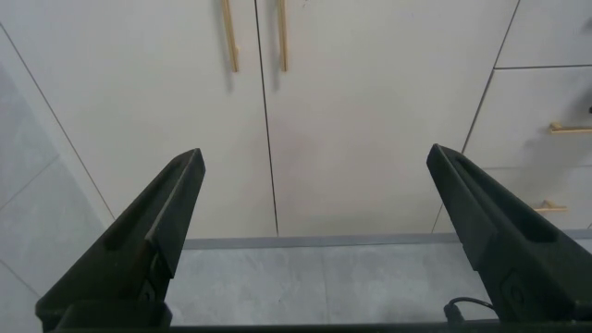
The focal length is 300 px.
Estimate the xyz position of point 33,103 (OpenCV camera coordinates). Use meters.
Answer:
(-0.491, -0.125, 0.556)

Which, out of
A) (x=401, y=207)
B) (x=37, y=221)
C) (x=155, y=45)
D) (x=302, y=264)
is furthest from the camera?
(x=302, y=264)

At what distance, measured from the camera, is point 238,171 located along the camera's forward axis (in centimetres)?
66.5

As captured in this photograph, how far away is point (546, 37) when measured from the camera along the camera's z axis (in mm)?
504

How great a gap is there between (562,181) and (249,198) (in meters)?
0.737

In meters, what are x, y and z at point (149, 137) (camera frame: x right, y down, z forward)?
(-0.297, -0.066, 0.605)

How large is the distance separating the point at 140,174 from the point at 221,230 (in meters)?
0.243

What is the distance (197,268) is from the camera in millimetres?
846

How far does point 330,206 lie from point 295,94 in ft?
0.998

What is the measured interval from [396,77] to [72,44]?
55.0cm

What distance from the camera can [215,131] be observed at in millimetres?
601

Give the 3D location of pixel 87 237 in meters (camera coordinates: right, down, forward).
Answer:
(-0.487, 0.156, 0.695)

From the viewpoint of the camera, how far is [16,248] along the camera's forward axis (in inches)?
21.26

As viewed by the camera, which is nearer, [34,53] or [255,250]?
[34,53]

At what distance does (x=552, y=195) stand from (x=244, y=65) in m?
0.782

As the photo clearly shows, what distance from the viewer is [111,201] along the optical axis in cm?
70.9

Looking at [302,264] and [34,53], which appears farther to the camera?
[302,264]

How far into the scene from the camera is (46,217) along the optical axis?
23.46 inches

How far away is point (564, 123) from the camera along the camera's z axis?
1.998ft

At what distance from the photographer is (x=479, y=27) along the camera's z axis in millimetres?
490

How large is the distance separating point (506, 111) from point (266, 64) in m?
0.469

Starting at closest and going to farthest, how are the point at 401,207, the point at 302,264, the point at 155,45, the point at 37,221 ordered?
the point at 155,45, the point at 37,221, the point at 401,207, the point at 302,264

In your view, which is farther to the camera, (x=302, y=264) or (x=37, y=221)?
(x=302, y=264)
